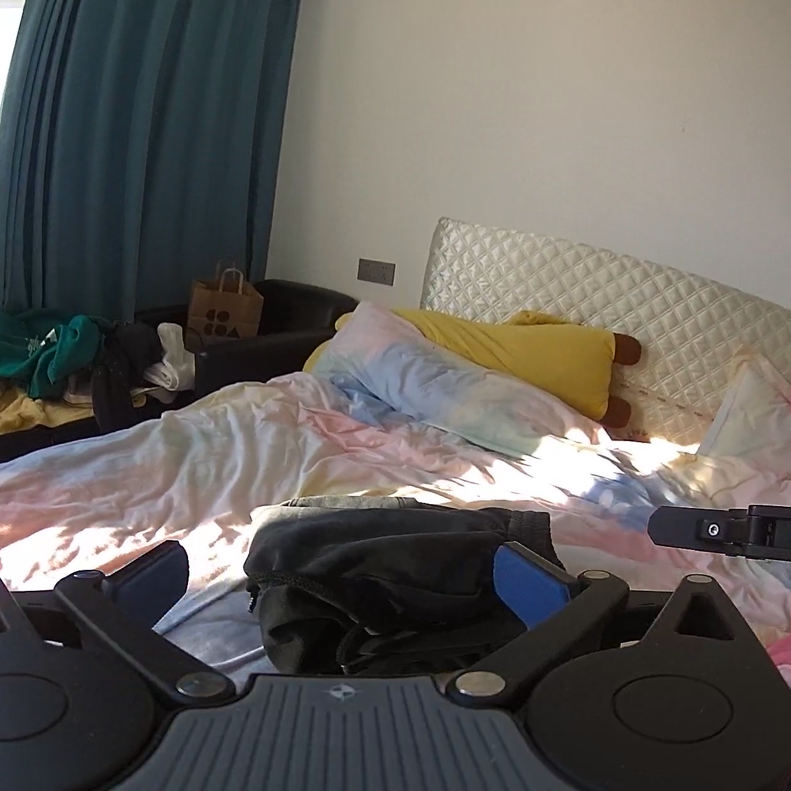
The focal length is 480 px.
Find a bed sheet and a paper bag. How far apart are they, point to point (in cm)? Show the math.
Bed sheet: at (396, 415), depth ≈ 111.3 cm
Paper bag: at (226, 305), depth ≈ 186.4 cm
Gap across the image ≈ 76.9 cm
Depth gap = 186.4 − 111.3 = 75.1 cm
Distance = √(gap across the image² + depth gap²) = √(76.9² + 75.1²) = 107.5 cm
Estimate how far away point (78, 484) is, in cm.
67.3
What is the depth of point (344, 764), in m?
0.05
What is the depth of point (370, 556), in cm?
48.0
